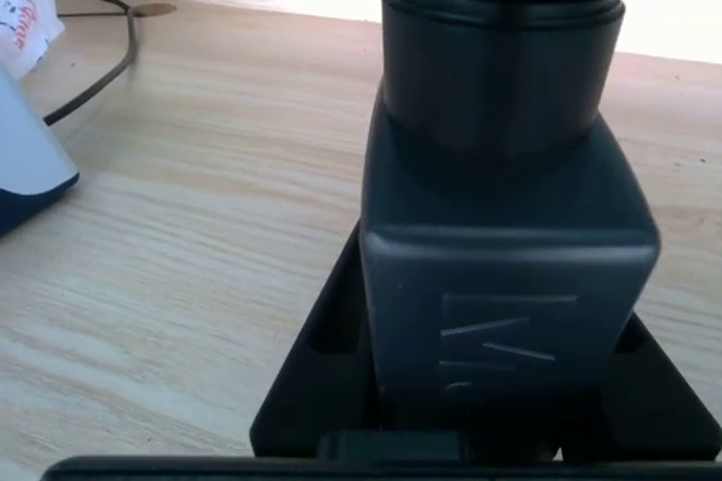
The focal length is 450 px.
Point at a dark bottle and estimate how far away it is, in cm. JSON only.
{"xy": [512, 239], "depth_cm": 5.5}
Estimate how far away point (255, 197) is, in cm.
23.0
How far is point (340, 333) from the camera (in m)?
0.09
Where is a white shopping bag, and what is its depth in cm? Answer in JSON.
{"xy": [30, 24], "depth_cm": 33.5}
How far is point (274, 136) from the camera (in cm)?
27.6
